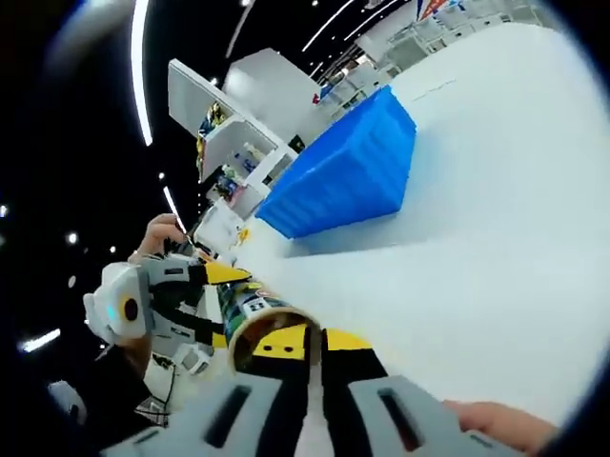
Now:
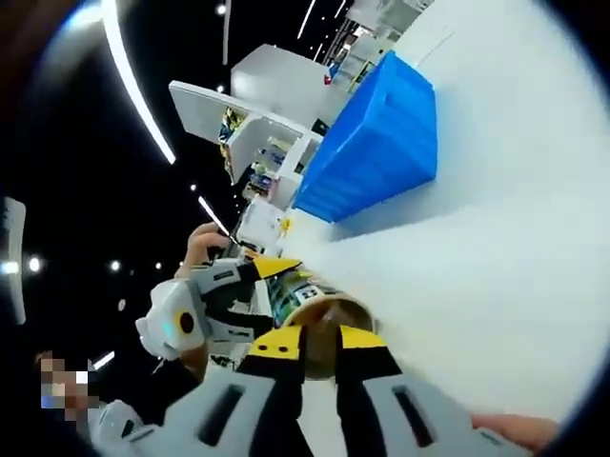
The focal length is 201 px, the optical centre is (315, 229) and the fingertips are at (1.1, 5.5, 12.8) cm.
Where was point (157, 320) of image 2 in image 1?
[104, 299]
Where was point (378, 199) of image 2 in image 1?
[342, 222]
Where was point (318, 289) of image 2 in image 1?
[266, 302]
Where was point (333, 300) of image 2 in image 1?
[281, 313]
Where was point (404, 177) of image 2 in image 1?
[370, 206]
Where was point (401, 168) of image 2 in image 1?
[369, 197]
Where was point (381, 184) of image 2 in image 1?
[347, 208]
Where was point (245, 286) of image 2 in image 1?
[194, 287]
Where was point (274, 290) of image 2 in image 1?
[226, 299]
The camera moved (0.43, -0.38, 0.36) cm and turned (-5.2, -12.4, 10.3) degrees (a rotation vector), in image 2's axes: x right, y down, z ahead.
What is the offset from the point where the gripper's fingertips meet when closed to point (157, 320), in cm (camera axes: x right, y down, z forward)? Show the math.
Match in image 1: (104, 299)
Lens distortion: too large to triangulate
Estimated depth ~ 13.6 cm
Right of the camera ~ -15.4 cm
Down from the camera ~ 8.9 cm
From the fingertips = (right, down, depth) - fingertips = (-15.4, 8.9, 13.6) - (1.1, 5.5, 12.8) = (-16.5, 3.4, 0.8) cm
Would the fingertips close on that exact spot? no
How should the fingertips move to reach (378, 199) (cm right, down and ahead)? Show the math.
Match in image 1: (342, 222)
Lens distortion: small
Corrected for the turn = (342, 222) rotated by (5.2, 12.4, -10.3) degrees = (385, 194)
Parallax in x = 385 - 378 = 7 px, too small to triangulate
Estimated depth ~ 20.6 cm
Right of the camera ~ 6.8 cm
Down from the camera ~ -3.2 cm
From the fingertips = (right, down, depth) - fingertips = (6.8, -3.2, 20.6) - (1.1, 5.5, 12.8) = (5.7, -8.7, 7.8) cm
Would the fingertips close on that exact spot? no
